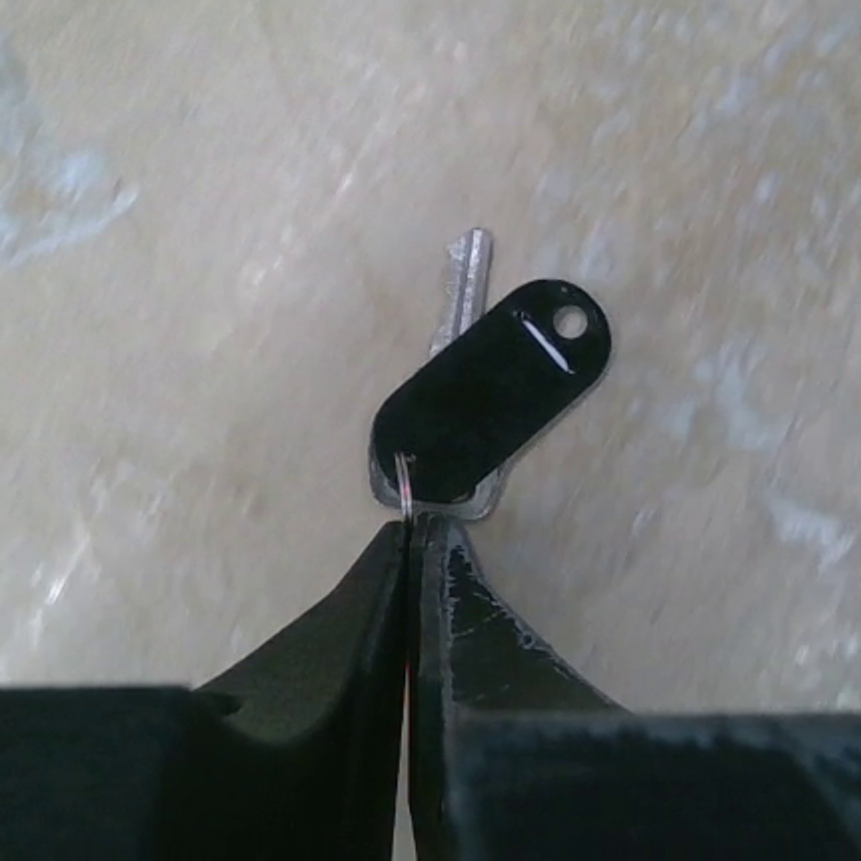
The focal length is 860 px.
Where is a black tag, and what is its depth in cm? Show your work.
Pixel: (518, 366)
Opposite edges: (410, 460), (595, 301)
Apparent size = √((595 − 410)² + (460 − 301)²) = 244 px
Actual size ≈ 4.4 cm
Depth = focal length × actual size / apparent size = 860 × 4.4 / 244 = 15.5 cm
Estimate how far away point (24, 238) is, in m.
0.168
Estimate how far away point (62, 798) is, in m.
0.031
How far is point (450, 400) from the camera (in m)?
0.151
